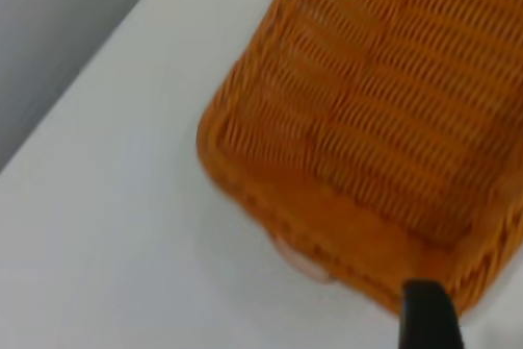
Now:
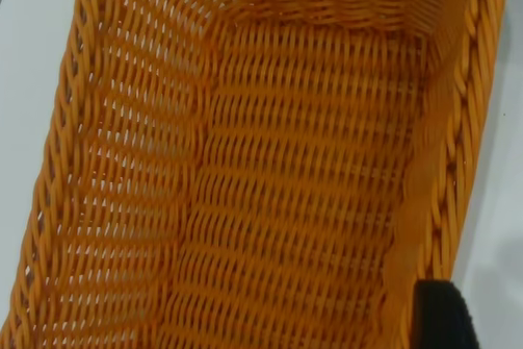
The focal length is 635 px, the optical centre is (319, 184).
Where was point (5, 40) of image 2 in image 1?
out of view
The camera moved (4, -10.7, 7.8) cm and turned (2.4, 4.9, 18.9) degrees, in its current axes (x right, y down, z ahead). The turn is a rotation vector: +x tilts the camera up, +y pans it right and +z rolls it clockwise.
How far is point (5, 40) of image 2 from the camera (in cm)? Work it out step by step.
In image 1: out of view, so can't triangulate
Estimated depth ≈ 41.0 cm
